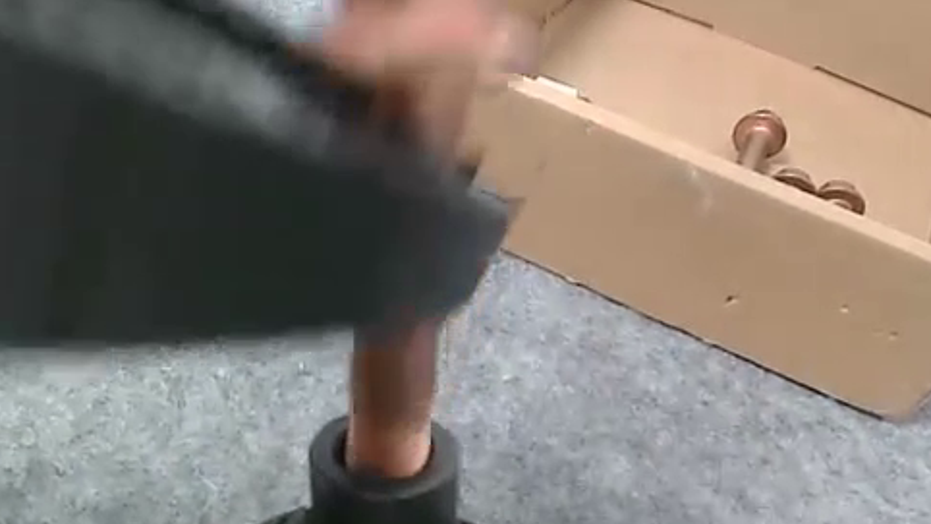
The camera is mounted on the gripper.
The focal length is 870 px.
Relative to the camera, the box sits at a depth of 38.0 cm.
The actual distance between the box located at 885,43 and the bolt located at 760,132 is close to 8.6 cm.
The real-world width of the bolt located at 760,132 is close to 2.1 cm.
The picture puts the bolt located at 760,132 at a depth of 35.0 cm.
